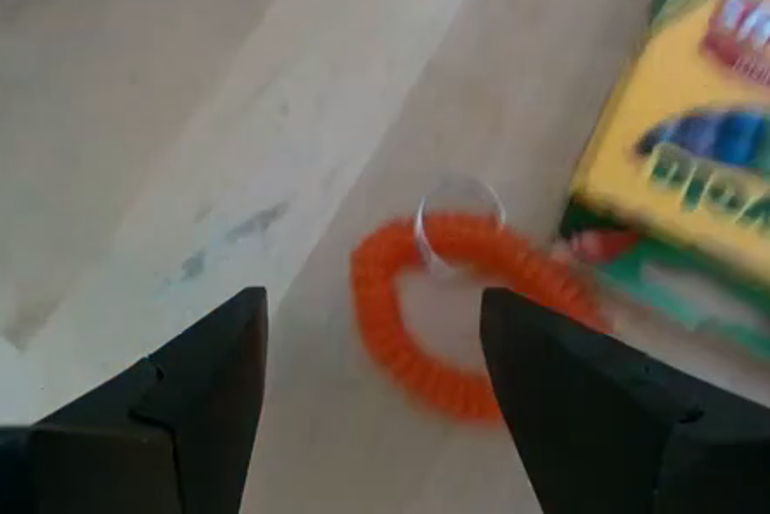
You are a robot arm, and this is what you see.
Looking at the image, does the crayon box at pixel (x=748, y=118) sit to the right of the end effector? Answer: yep
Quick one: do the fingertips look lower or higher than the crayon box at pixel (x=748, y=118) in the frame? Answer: lower
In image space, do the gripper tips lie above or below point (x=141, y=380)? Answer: above
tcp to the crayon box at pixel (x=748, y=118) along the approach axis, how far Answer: roughly 3.3 centimetres
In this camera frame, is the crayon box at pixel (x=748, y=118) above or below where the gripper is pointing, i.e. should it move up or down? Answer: up
